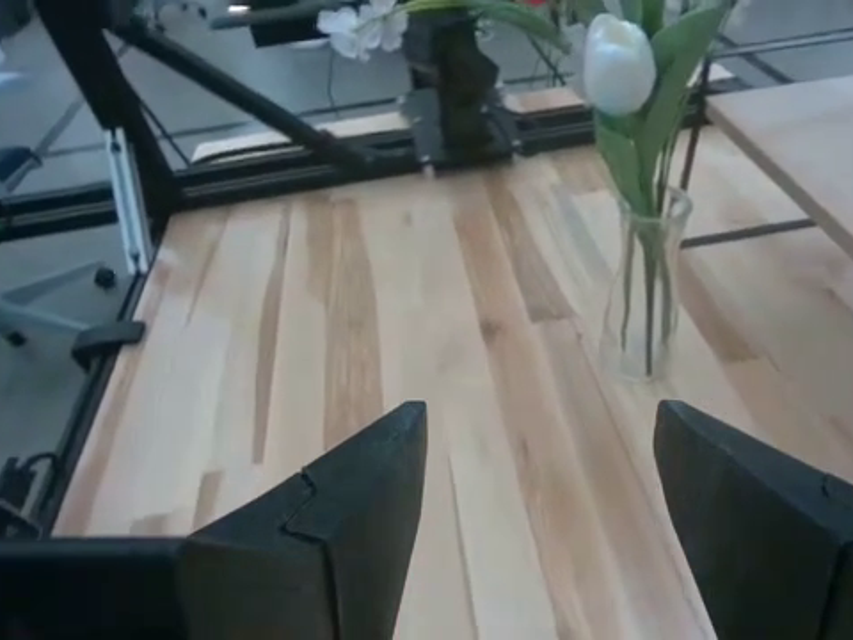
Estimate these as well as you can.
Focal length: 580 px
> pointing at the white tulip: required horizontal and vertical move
2in to the right, 3in up
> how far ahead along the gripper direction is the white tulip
7in
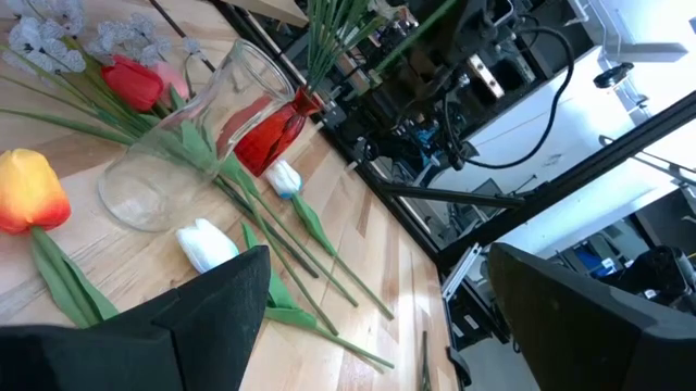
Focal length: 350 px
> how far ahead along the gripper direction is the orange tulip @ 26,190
3in
